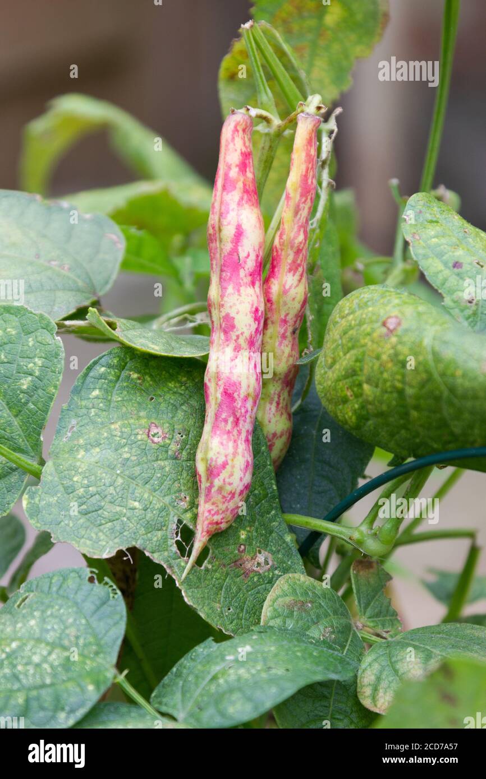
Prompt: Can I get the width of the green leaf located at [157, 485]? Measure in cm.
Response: 8.0 cm

